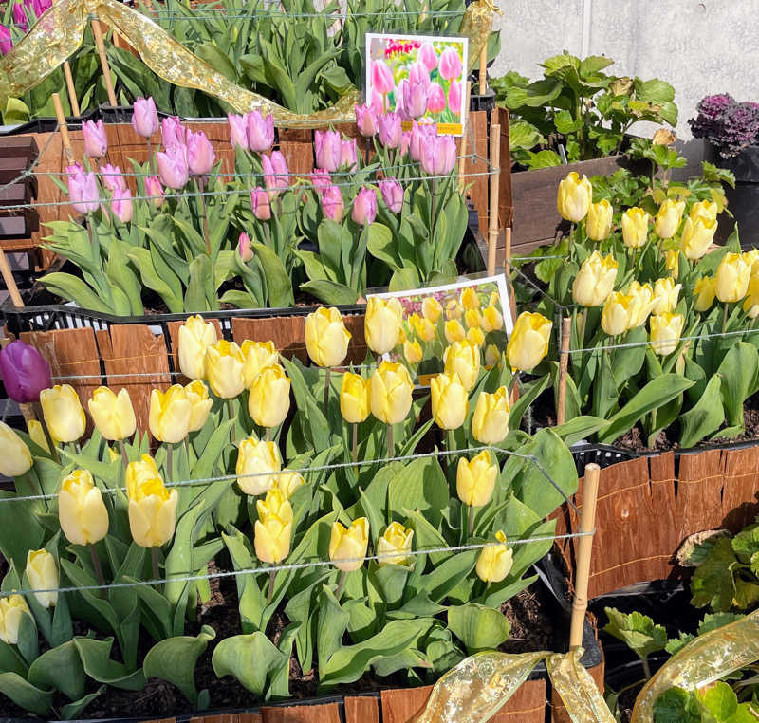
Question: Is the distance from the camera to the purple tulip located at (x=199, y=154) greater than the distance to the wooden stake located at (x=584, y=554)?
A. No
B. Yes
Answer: B. Yes

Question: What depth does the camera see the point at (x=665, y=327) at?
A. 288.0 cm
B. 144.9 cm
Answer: B. 144.9 cm

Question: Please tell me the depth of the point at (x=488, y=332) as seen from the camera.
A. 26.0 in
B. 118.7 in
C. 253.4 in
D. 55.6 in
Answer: D. 55.6 in

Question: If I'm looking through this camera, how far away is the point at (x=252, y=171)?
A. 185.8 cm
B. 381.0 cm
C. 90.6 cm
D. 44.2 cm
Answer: A. 185.8 cm

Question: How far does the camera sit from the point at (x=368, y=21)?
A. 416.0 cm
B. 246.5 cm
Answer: B. 246.5 cm

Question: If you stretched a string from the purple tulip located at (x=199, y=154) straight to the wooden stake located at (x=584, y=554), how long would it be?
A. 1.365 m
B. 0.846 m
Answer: B. 0.846 m

